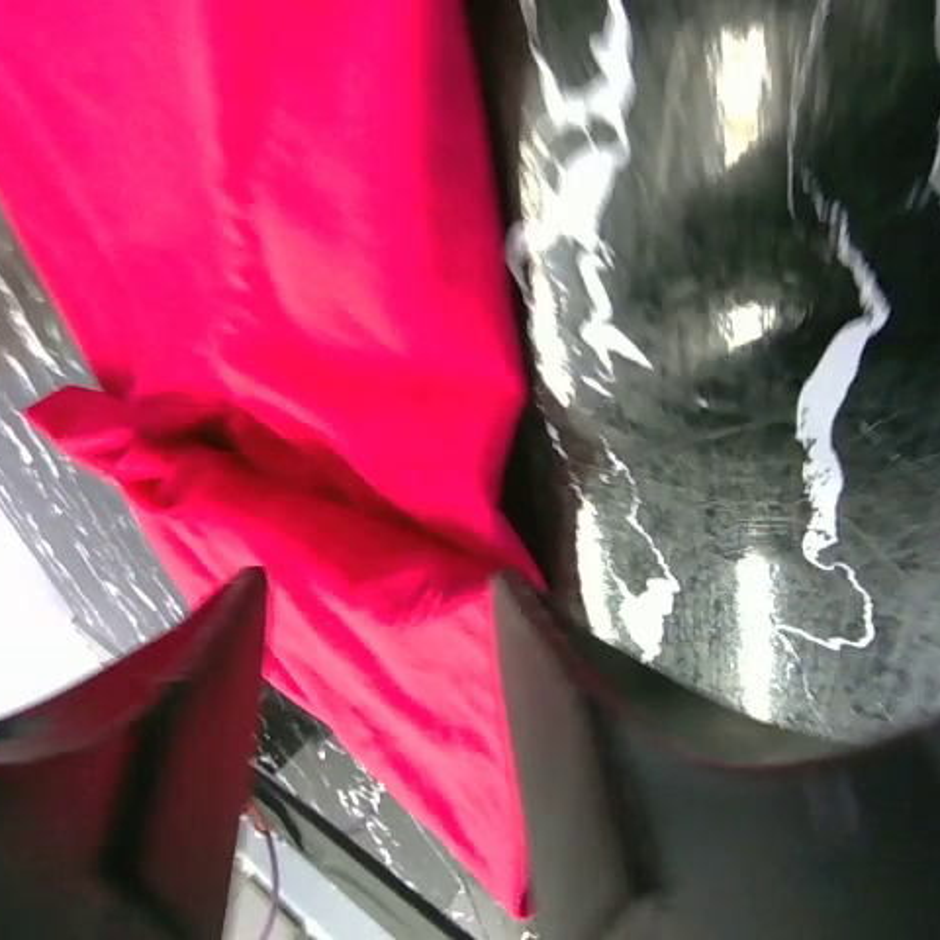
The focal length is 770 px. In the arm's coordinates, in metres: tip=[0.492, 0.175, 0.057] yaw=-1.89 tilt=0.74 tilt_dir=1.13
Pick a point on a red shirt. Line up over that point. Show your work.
Red shirt: pixel (245, 257)
Spot straight below the gripper: (500, 470)
Gap right in the image ≈ -0.075 m
Gap up in the image ≈ 0.027 m
Image right, in the arm's axes = (cos(yaw), sin(yaw)) = (cos(-1.89), sin(-1.89)) = (-0.314, -0.949)
Image up, in the arm's axes = (-sin(yaw), cos(yaw)) = (0.949, -0.314)
Move = gap right × image right + gap up × image up = -0.075 × (-0.314, -0.949) + 0.027 × (0.949, -0.314) = (0.049, 0.063) m
New position = tip + move = (0.492, 0.175) + (0.049, 0.063) = (0.541, 0.238) m
Distance to move = √(0.049² + 0.063²) = 0.080 m
Lined up to begin with (within 0.02 m)? 0.080 ≥ 0.02, so no
